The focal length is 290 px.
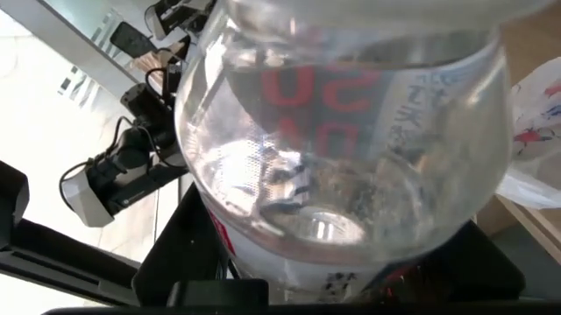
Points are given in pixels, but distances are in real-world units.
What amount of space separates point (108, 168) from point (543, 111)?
69.4 cm

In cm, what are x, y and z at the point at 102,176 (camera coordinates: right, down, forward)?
(-26.8, 3.2, 42.9)

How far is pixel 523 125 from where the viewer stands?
46.8cm

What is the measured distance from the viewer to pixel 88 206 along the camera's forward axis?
43.6 centimetres

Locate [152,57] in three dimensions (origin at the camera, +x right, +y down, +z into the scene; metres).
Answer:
(-0.648, -0.508, 1.458)

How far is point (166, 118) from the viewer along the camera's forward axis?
427 mm

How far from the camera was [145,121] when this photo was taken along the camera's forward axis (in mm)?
417

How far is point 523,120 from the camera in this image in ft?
1.538

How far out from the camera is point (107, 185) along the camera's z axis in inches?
17.50

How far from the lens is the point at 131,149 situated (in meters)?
0.425

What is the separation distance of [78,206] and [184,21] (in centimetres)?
84.4

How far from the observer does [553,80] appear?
0.447 meters

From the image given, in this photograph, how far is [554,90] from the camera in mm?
450

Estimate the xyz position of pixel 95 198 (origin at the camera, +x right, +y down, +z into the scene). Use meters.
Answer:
(-0.281, 0.066, 0.434)
